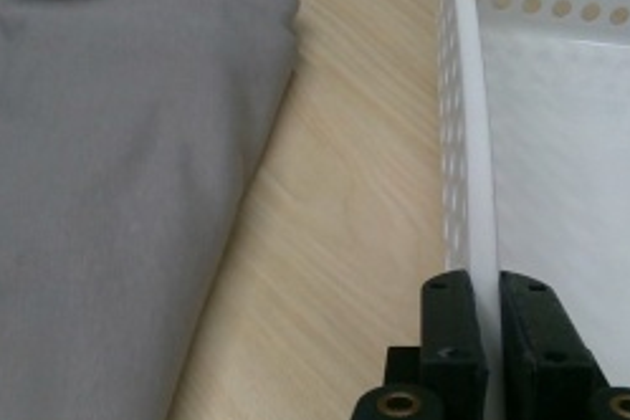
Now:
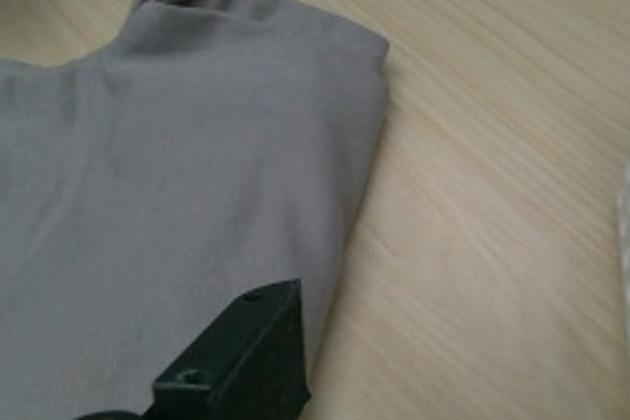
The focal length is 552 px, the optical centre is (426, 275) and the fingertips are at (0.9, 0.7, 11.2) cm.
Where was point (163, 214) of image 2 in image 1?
[53, 151]
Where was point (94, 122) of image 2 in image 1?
out of view
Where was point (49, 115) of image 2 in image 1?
out of view
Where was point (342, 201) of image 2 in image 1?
[241, 144]
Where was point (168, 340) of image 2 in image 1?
[50, 267]
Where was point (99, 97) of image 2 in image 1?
out of view
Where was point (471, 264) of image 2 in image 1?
[371, 208]
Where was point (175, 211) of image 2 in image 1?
[66, 148]
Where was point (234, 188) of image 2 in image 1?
[128, 128]
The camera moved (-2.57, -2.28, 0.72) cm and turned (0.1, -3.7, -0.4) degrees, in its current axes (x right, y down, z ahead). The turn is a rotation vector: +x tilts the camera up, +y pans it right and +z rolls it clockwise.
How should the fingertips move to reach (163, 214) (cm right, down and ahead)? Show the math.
Match in image 1: (53, 151)
Lens distortion: small
Without the rotation = (53, 151) rotated by (-0.1, 3.7, 0.4) degrees = (104, 155)
Parallax in x = 104 - 163 = -59 px
Pixels from centre = 104 - 426 = -322 px
Depth = (focal length * move right - pixels from centre * move ahead) / parallax = (552 * (-2.57) - (-322) * 0.72) / (-59) = (-1418.64 - (-231.84)) / (-59) = -1186.8 / (-59) = 20.1 cm
Right of the camera = (x - centre x) * depth / focal length = (163 - 426) * 20.1 / 552 = -9.6 cm
Down from the camera = (y - centre y) * depth / focal length = (214 - 275) * 20.1 / 552 = -2.2 cm
Offset = (right, down, depth) - fingertips = (-9.6, -2.2, 20.1) - (0.9, 0.7, 11.2) = (-10.5, -2.9, 8.9) cm
Between the fingers? no
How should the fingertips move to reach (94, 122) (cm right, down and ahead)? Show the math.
Match in image 1: out of view, so can't triangulate
Estimated depth ≈ 23.0 cm
Right of the camera ≈ -14.0 cm
Down from the camera ≈ -6.4 cm
Offset = (right, down, depth) - fingertips = (-14.0, -6.4, 23.0) - (0.9, 0.7, 11.2) = (-14.9, -7.1, 11.8) cm
Between the fingers? no
